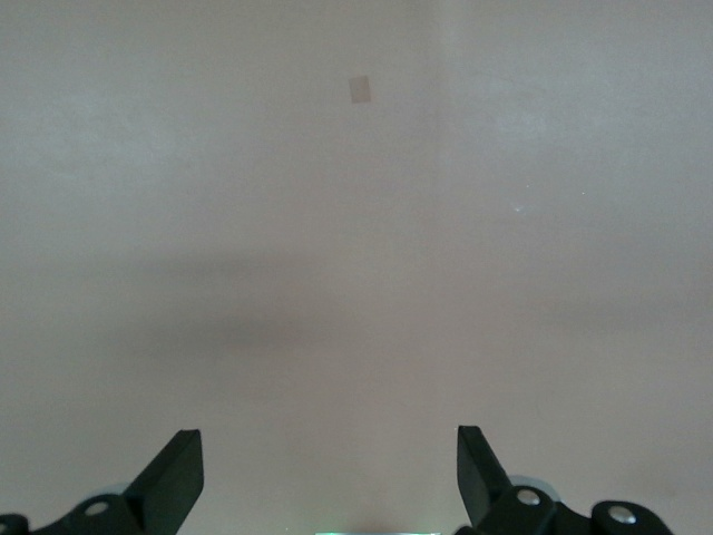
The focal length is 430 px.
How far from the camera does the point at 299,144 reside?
1.753 ft

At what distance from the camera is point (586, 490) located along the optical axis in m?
0.633

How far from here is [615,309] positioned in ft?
1.858

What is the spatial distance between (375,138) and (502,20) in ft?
0.641

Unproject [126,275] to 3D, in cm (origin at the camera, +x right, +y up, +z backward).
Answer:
(-31.7, -0.5, -58.3)

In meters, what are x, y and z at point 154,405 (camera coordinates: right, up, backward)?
(-0.301, -0.194, -0.627)

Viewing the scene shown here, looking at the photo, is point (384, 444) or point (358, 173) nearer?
point (358, 173)

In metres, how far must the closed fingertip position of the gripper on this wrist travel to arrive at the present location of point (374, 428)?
0.487

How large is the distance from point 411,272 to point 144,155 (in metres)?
0.373

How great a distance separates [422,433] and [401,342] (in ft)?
0.470

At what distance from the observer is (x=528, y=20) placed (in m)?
0.491

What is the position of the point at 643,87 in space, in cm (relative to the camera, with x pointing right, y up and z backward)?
(33.3, 21.7, -50.3)

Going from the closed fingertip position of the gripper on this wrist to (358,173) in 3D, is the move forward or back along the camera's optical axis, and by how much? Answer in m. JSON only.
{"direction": "forward", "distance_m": 0.375}

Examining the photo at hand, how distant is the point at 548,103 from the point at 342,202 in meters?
0.274

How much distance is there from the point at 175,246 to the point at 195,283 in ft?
0.181

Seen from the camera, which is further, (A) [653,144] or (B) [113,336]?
(B) [113,336]

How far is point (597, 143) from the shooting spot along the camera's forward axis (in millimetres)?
519

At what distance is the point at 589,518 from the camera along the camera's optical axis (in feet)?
0.332

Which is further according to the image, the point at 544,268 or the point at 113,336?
the point at 113,336

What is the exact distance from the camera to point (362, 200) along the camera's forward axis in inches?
21.53

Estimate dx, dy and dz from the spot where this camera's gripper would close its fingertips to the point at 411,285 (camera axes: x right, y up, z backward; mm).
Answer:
(78, 44, -406)

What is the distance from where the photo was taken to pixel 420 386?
604mm

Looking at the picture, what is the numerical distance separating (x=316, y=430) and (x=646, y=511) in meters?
0.575

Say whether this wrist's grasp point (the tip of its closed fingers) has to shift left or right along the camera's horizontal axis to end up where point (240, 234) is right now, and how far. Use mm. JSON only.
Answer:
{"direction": "left", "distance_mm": 146}

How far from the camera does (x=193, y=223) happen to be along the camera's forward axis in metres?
0.563
